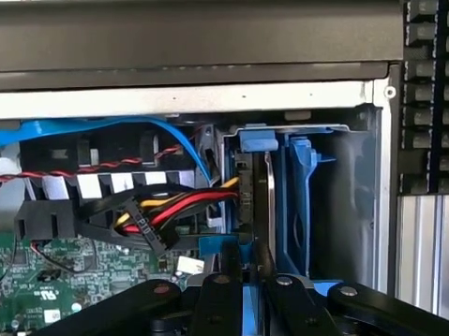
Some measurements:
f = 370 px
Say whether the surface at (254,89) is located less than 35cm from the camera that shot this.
Yes
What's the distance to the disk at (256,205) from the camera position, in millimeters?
Approximately 179mm
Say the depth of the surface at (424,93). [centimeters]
Approximately 29.5cm
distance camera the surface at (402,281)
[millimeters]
Approximately 361mm
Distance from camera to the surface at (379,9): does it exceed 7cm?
Yes
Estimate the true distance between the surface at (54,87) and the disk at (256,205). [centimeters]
Approximately 10.4cm
